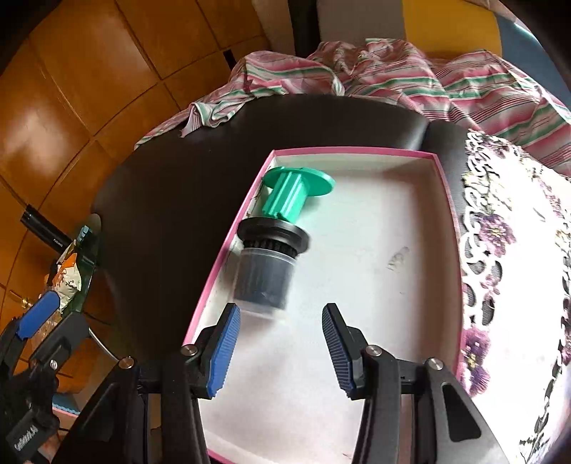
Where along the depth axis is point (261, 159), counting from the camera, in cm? 30.5 cm from the camera.
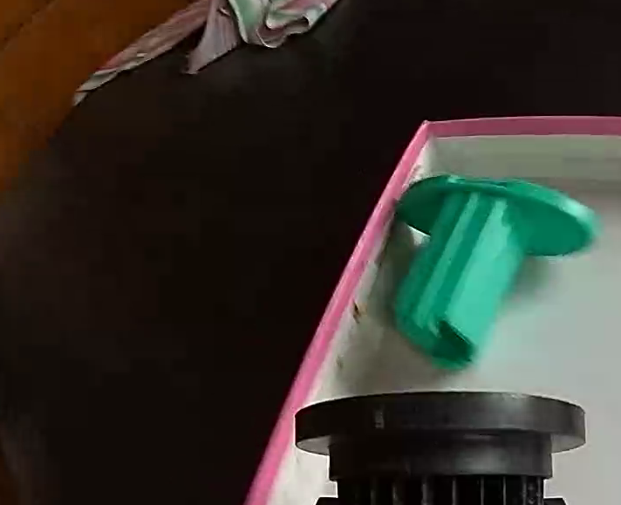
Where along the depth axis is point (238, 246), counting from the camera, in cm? 29.9 cm from the camera.
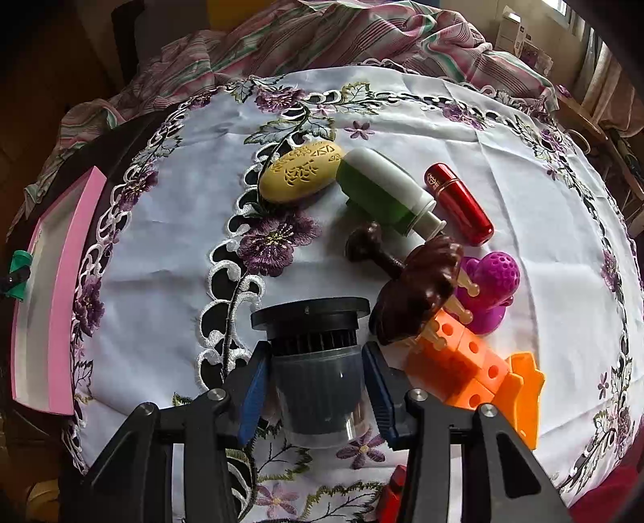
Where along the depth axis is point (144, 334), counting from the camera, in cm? 14.9 cm from the camera.
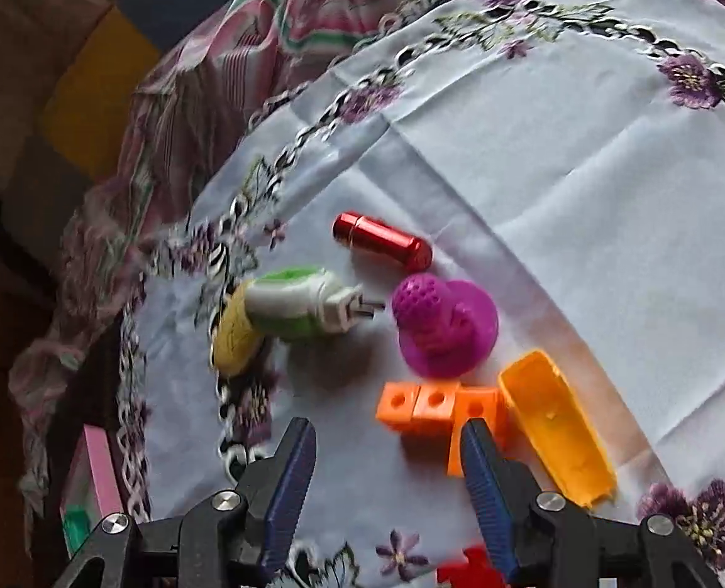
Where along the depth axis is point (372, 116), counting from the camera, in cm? 31.6 cm from the camera.
